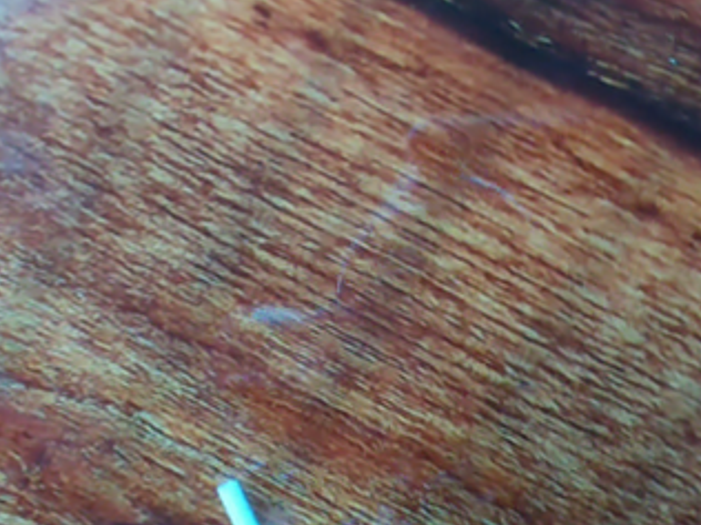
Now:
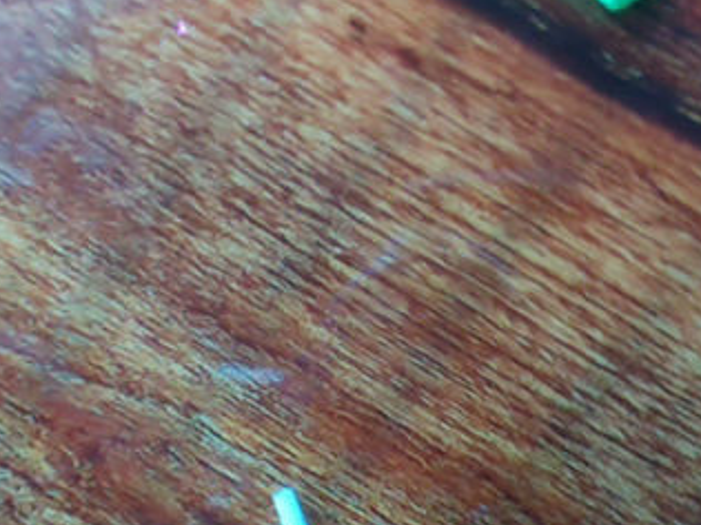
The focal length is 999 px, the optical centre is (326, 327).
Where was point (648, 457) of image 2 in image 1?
[585, 427]
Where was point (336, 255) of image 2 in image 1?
[260, 245]
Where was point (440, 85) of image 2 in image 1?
[349, 65]
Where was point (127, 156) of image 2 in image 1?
[44, 159]
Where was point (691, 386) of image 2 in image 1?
[621, 353]
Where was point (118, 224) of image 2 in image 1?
[42, 228]
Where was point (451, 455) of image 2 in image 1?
[390, 437]
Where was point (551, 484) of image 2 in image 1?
[490, 459]
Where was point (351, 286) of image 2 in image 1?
[278, 275]
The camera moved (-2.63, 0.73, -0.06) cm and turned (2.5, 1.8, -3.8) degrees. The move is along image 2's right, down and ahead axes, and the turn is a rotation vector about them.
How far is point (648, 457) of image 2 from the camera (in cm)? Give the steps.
Same point in image 1: (585, 427)
Lens distortion: small
Without the rotation = (585, 427) rotated by (-2.5, -1.8, 3.8) degrees = (545, 486)
Shift in x = 545 - 648 = -103 px
Pixels from centre = 545 - 326 = 219 px
Depth = (focal length * move right - pixels from centre * move ahead) / shift = (999 * (-2.63) - 219 * (-0.06)) / (-103) = (-2627.37 - (-13.14)) / (-103) = -2614.23 / (-103) = 25.4 cm
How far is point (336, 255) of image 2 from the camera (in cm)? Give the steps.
Same point in image 1: (260, 245)
Lens distortion: small
Without the rotation = (260, 245) rotated by (-2.5, -1.8, 3.8) degrees = (233, 283)
Shift in x = 233 - 336 = -103 px
Pixels from centre = 233 - 326 = -93 px
Depth = (focal length * move right - pixels from centre * move ahead) / shift = (999 * (-2.63) - (-93) * (-0.06)) / (-103) = (-2627.37 - 5.58) / (-103) = -2632.95 / (-103) = 25.6 cm
